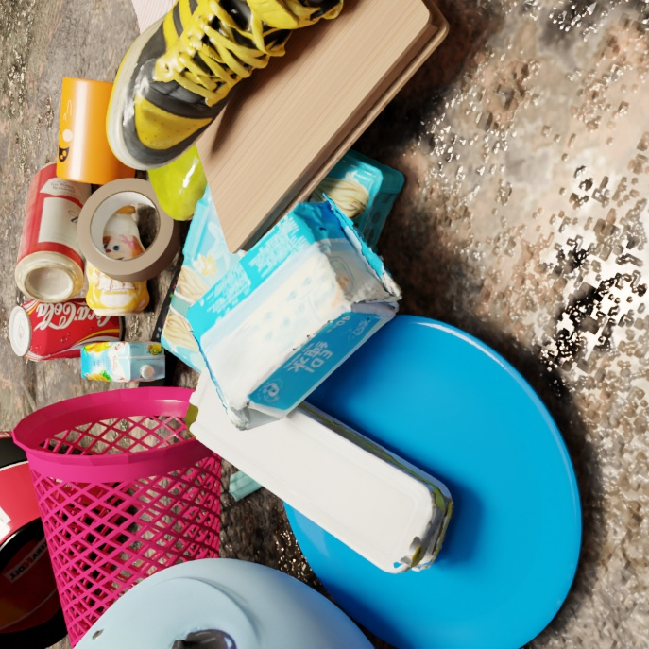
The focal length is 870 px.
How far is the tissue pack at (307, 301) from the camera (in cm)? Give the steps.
Edges: (220, 400), (376, 253)
Actual size ≈ 14.0 cm
Apparent size = sqrt((376 - 220)^2 + (400 - 253)^2) = 214 px
Depth = focal length * actual size / apparent size = 870 * 14.0 / 214 = 56.9 cm
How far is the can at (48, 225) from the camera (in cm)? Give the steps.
Edges: (54, 163), (44, 303)
Actual size ≈ 14.5 cm
Apparent size = sqrt((54 - 44)^2 + (303 - 163)^2) = 140 px
Depth = focal length * actual size / apparent size = 870 * 14.5 / 140 = 90.1 cm
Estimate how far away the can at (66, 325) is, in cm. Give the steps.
Edges: (8, 330), (123, 327)
Actual size ≈ 12.1 cm
Apparent size = sqrt((123 - 8)^2 + (330 - 327)^2) = 115 px
Depth = focal length * actual size / apparent size = 870 * 12.1 / 115 = 91.5 cm
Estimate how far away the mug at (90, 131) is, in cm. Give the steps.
Edges: (95, 80), (95, 184)
Actual size ≈ 10.5 cm
Apparent size = 184 - 80 = 104 px
Depth = focal length * actual size / apparent size = 870 * 10.5 / 104 = 87.8 cm
